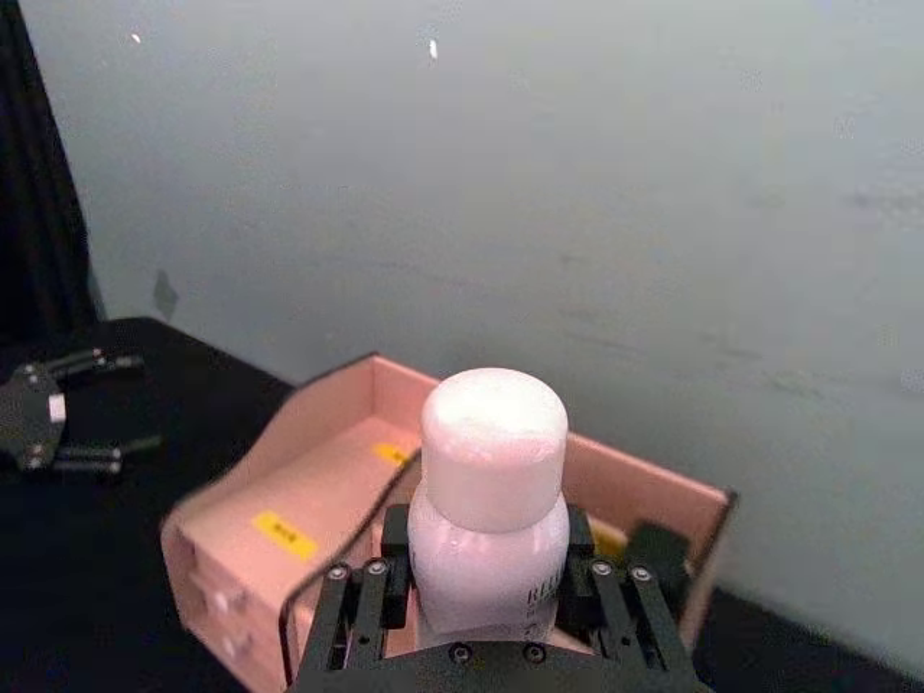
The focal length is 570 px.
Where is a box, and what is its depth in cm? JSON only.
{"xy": [249, 542], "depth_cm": 33.7}
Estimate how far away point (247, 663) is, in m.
0.35
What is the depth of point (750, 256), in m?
0.35
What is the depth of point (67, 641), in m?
0.36
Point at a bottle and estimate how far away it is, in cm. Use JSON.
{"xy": [488, 513], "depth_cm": 12.4}
